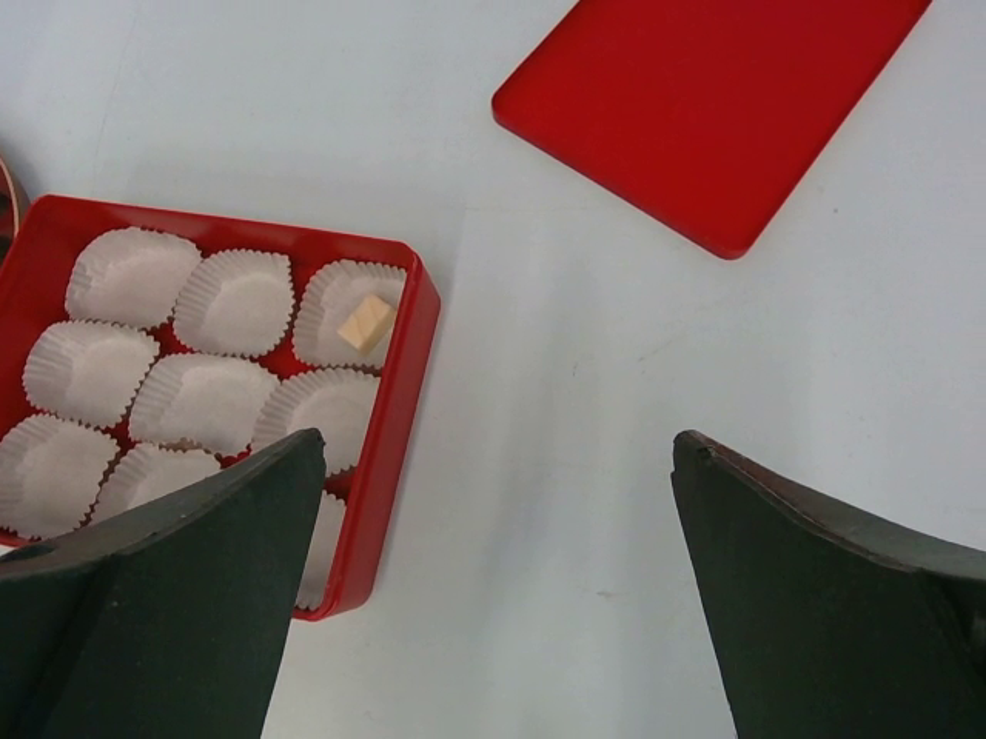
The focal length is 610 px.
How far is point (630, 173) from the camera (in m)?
0.388
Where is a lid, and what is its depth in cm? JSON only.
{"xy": [724, 93], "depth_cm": 39.7}
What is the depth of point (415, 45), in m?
0.440
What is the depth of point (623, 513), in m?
0.335
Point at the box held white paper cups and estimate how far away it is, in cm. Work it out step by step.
Position in the image: (234, 302)
Opposite edges: (229, 354), (239, 249)
Size in the image = √((239 - 229)² + (354 - 249)²) = 105 px
Physical size ≈ 6.6 cm
Distance = focal length · physical size / size in the image = 610 · 6.6 / 105 = 38.3 cm
